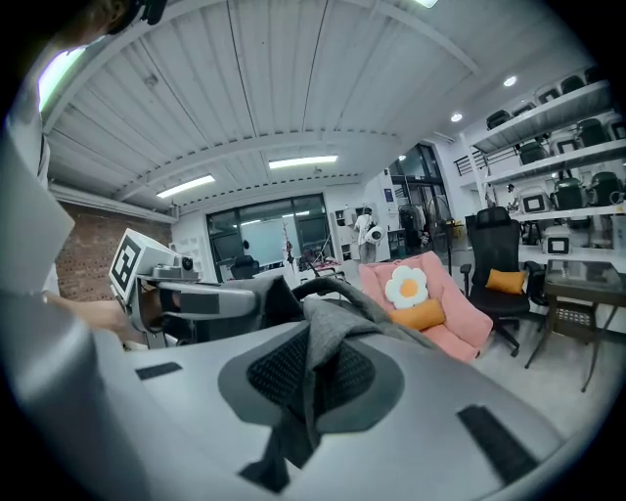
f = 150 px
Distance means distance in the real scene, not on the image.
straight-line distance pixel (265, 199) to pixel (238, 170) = 1.35 metres
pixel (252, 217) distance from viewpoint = 4.16 metres
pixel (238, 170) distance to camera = 2.71 metres
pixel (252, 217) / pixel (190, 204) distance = 1.95 metres
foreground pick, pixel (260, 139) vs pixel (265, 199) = Pixel (260, 139)
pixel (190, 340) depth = 0.14 metres
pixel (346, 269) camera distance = 3.94 metres
